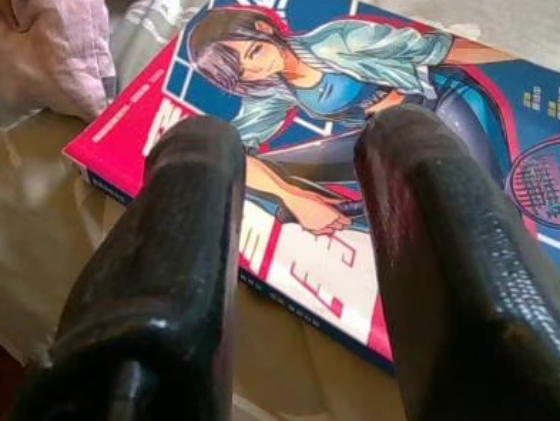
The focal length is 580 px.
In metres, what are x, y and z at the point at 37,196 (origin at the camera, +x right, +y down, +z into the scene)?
(-0.115, -0.007, 0.270)

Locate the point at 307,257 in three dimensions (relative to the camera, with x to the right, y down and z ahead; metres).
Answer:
(0.010, 0.018, 0.219)

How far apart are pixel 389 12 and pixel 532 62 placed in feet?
0.235

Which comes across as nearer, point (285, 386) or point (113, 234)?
point (113, 234)

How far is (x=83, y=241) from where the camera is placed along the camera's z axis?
25.5 centimetres

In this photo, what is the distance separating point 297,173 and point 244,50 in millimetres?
76

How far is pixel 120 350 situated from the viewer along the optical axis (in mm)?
68

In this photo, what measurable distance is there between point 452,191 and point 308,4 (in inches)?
9.35

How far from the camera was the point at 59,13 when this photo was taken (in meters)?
0.255

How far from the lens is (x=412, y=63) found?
260mm

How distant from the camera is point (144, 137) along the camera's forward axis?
0.255m

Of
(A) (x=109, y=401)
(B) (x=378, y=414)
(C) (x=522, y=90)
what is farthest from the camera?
(C) (x=522, y=90)

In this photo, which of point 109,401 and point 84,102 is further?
point 84,102

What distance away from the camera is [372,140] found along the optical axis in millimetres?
102

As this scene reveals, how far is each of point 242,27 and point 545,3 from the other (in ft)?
0.502

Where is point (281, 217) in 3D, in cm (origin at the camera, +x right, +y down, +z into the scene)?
(0.0, 0.3, 22.9)

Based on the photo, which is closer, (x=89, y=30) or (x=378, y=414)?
(x=378, y=414)

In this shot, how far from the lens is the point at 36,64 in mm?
263

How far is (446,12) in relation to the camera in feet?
0.926

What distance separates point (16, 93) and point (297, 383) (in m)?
0.191

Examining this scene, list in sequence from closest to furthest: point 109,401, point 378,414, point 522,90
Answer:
point 109,401
point 378,414
point 522,90

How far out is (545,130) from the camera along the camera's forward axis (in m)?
0.234

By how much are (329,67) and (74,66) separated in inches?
4.60
